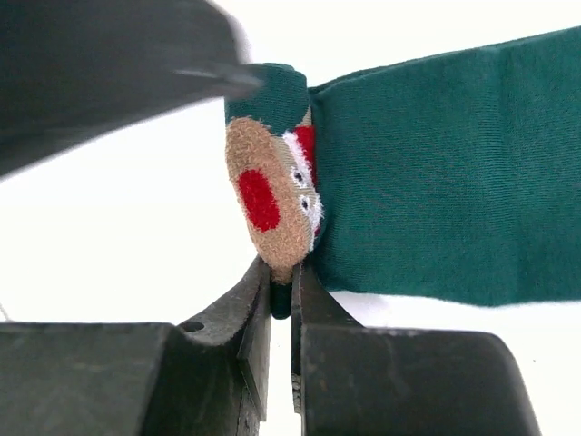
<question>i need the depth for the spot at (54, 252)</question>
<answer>0.231 meters.</answer>
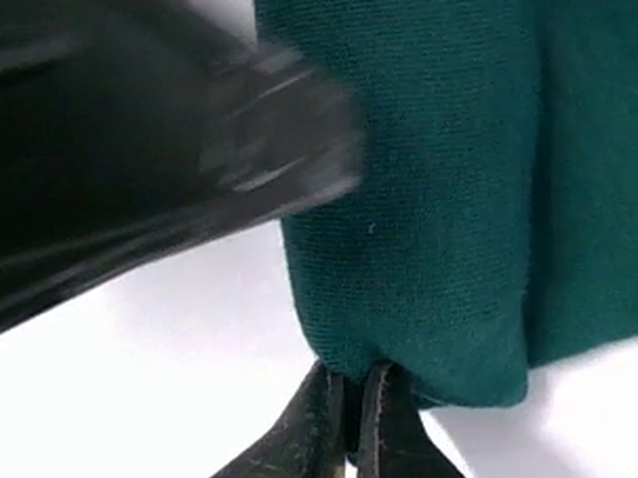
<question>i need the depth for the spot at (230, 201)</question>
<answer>0.091 meters.</answer>
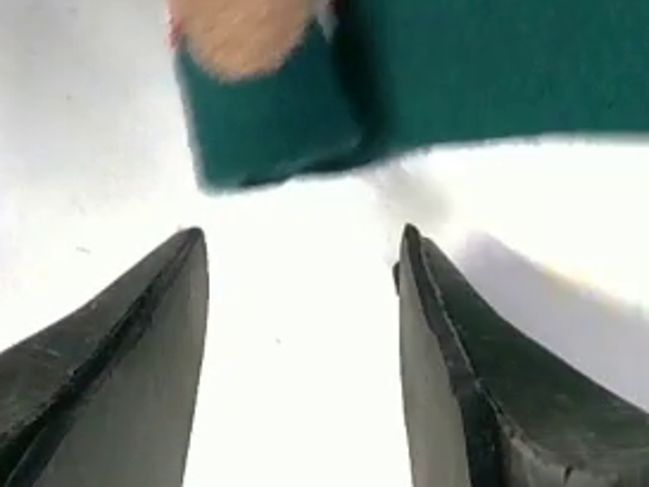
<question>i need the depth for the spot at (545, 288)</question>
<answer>0.155 meters.</answer>
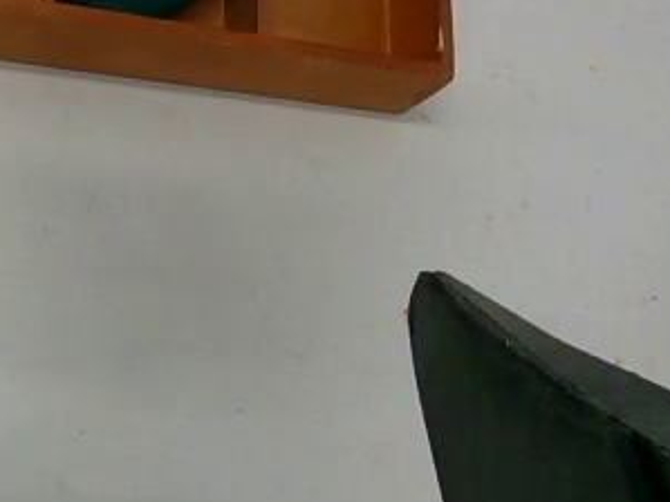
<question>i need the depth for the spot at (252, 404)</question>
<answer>0.369 meters.</answer>
